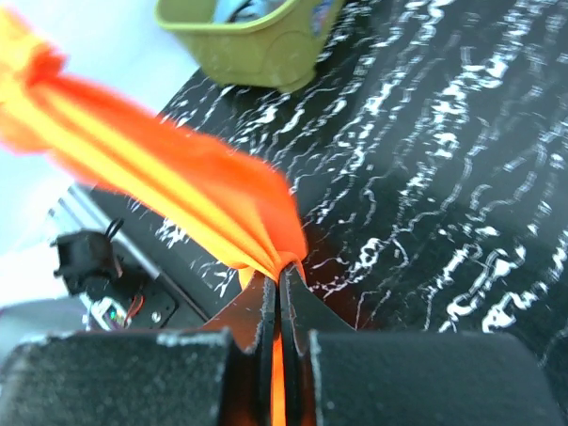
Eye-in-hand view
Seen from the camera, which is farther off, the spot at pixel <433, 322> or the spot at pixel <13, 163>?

the spot at pixel <13, 163>

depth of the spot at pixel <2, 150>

around 65.1 cm

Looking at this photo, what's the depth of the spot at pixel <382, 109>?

around 59.2 cm

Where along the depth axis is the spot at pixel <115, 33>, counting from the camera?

around 68.4 cm

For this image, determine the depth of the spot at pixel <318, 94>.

around 65.0 cm

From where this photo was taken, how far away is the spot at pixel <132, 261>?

around 63.7 cm

